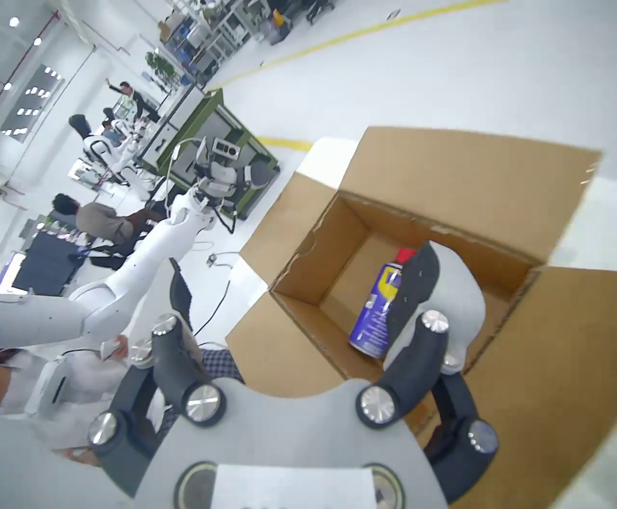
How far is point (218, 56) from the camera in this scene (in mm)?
4551

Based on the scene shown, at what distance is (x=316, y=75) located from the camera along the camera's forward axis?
2.375 metres

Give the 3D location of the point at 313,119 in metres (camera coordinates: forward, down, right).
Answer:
(2.084, -1.163, 0.126)

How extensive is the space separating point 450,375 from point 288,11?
4.844 metres

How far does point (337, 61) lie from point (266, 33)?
2199 millimetres

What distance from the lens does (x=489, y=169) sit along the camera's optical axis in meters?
0.252

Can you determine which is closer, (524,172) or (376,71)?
(524,172)

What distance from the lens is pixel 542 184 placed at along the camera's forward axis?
0.698ft

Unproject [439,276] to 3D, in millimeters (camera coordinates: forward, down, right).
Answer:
(80, 11, 50)

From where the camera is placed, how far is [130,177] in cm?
262.8

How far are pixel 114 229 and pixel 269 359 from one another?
2.752m

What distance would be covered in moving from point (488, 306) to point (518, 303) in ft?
0.511

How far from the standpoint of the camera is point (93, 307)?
46.3cm

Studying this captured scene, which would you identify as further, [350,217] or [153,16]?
[153,16]

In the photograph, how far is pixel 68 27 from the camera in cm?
398.1

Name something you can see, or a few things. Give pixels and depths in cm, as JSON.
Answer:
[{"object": "can", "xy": [375, 314], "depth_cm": 36.4}, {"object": "box", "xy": [458, 173], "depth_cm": 27.7}]

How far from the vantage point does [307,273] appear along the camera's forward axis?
47.5 cm

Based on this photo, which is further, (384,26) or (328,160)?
(384,26)
